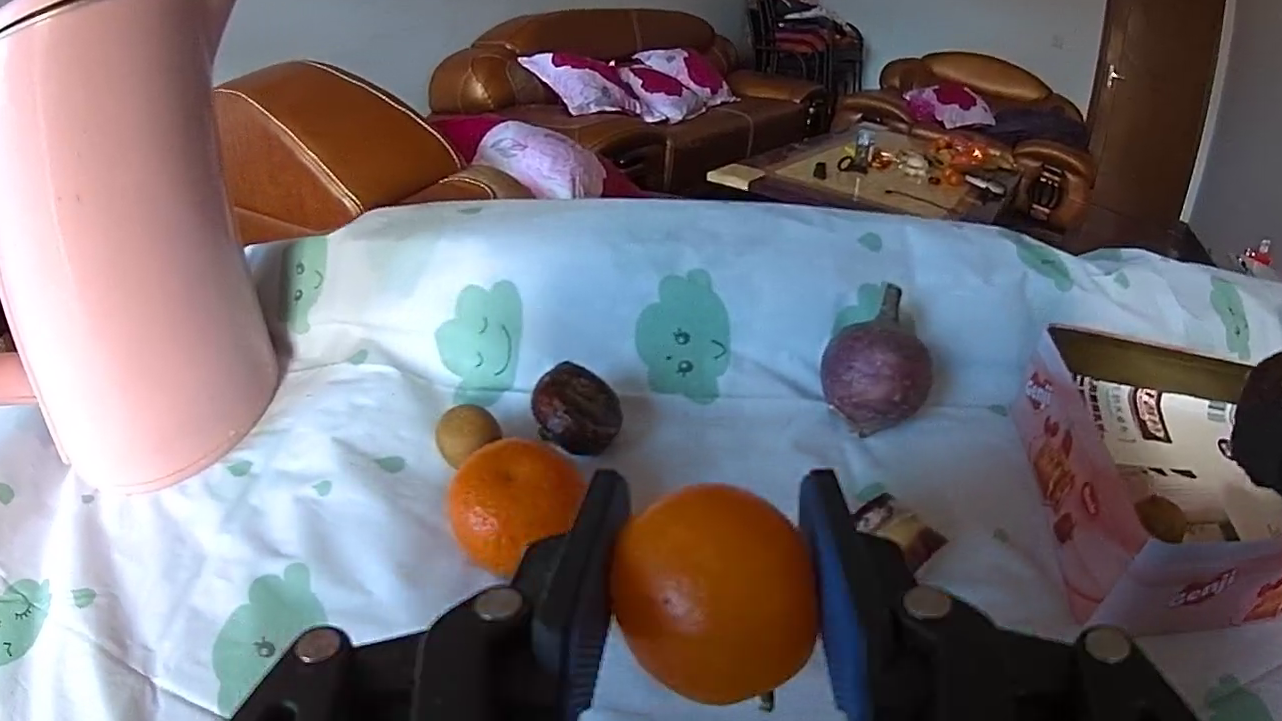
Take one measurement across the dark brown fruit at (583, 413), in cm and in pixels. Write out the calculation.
Real size: about 3.7 cm
Opposite edges: (534, 387), (617, 432)
Apparent size = sqrt((617 - 534)^2 + (432 - 387)^2) = 94 px
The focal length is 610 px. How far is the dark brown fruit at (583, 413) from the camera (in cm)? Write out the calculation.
Distance from the camera = focal length * real size / apparent size = 610 * 3.7 / 94 = 24.0 cm
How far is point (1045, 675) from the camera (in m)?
0.062
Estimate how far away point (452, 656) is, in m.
0.062
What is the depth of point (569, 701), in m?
0.064
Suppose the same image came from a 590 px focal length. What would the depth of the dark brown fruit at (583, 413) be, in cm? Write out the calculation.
Distance from the camera = focal length * real size / apparent size = 590 * 3.7 / 94 = 23.2 cm
